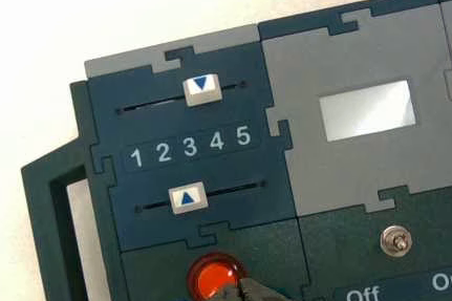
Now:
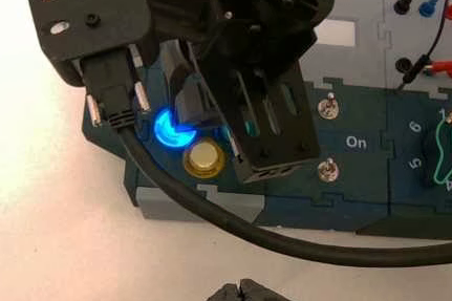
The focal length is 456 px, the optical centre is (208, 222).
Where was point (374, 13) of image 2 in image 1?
[436, 56]
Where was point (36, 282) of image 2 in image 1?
out of view
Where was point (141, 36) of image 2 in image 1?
moved
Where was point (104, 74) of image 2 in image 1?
moved
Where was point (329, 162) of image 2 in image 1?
out of view
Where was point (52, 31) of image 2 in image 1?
moved
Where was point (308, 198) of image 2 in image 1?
out of view
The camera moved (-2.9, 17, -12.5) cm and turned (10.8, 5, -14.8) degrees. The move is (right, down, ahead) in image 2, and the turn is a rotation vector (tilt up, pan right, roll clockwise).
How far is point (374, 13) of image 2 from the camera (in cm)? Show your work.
Same point in image 1: (436, 56)
Lens distortion: small
Corrected for the turn = (436, 56) rotated by (-10.8, -5, 14.8) degrees = (403, 205)
Shift in y = 205 - 13 = 192 px
Pixels from centre = 205 - 222 = -17 px
Depth = (focal length * move down - pixels from centre * move ahead) / shift = (456 * 17 - (-17) * (-12.5)) / 192 = (7752 - 212.5) / 192 = 7539.5 / 192 = 39.3 cm
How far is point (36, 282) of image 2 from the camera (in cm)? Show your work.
Same point in image 1: out of view, so can't triangulate
Depth by eye ~ 41.1 cm
